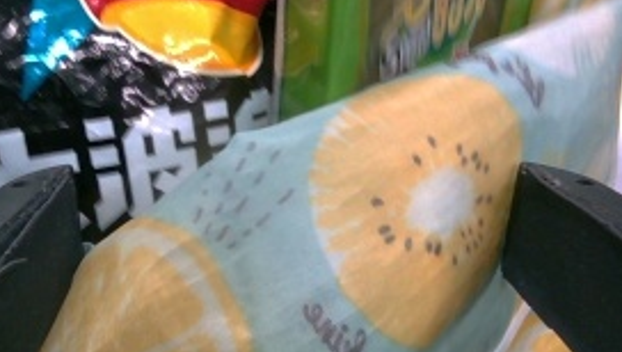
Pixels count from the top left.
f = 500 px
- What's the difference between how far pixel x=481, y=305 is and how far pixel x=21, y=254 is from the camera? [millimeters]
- around 34 mm
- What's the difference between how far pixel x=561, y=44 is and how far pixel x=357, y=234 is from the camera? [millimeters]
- around 29 mm
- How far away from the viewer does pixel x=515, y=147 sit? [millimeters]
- around 97 mm
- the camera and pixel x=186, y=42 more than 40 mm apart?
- yes
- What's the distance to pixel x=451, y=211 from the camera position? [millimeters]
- around 87 mm
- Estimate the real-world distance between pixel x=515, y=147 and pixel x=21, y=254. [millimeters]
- around 85 mm
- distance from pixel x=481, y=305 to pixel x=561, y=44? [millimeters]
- around 54 mm
